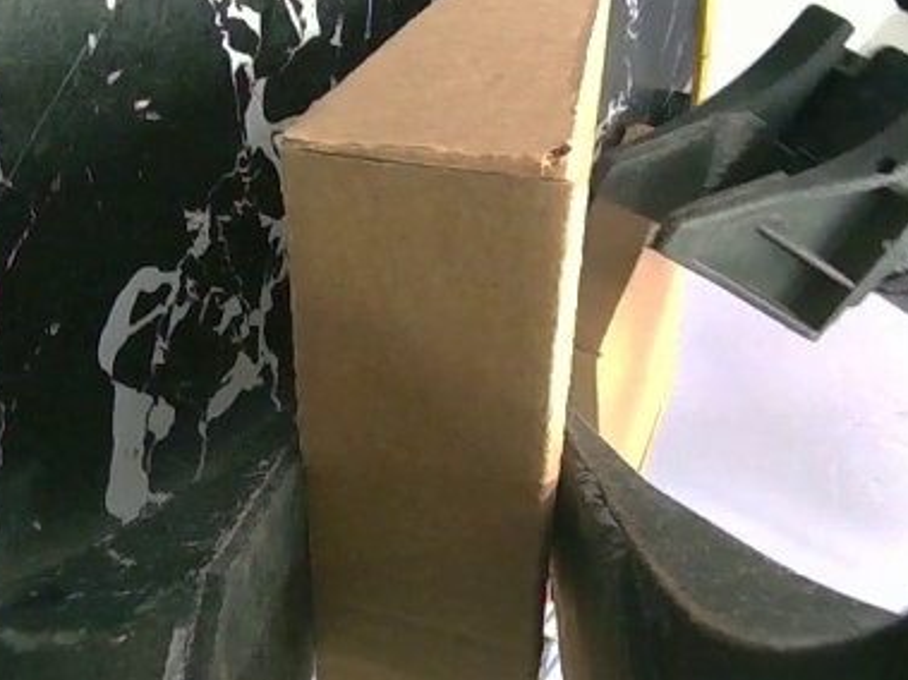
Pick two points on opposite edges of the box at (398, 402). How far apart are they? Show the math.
True span ≈ 3.0 cm
Edge pixels: (301, 392), (563, 419)
Span in pixels = sqrt((563 - 301)^2 + (419 - 392)^2) = 263 px
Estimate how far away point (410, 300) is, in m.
0.099
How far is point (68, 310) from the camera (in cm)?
14.8
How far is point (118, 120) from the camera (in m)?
0.149
